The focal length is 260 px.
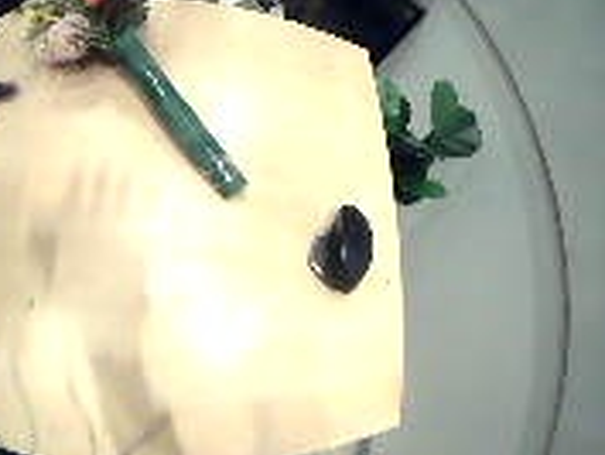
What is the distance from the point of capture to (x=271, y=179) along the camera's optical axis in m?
0.299

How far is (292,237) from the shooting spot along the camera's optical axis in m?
0.302

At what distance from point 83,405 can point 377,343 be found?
1.169 ft

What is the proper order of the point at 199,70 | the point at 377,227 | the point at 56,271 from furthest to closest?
1. the point at 377,227
2. the point at 199,70
3. the point at 56,271

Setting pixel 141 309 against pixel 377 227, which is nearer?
pixel 141 309

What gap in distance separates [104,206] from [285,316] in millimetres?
217

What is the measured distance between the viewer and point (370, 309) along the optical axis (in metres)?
0.350

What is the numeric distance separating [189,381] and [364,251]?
0.235 m

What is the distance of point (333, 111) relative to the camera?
36.7cm

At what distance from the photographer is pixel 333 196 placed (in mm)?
341

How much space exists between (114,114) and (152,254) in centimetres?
15.2

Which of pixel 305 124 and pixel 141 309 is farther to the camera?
pixel 305 124

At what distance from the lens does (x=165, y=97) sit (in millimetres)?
231

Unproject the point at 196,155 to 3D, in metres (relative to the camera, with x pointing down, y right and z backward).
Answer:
(-0.072, -0.105, -0.247)

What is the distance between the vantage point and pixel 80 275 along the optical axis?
18.5 cm

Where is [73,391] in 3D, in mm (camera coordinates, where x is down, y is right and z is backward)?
(148, -202, -157)

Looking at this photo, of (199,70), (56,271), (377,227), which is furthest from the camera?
(377,227)

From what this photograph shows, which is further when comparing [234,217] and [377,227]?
[377,227]

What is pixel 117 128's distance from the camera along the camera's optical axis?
219 mm

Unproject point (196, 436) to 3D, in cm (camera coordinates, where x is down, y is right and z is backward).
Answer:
(21.2, -10.4, -20.8)

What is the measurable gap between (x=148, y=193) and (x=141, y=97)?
0.360 feet

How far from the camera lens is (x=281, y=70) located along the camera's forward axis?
0.332 meters

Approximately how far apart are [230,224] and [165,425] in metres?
0.217
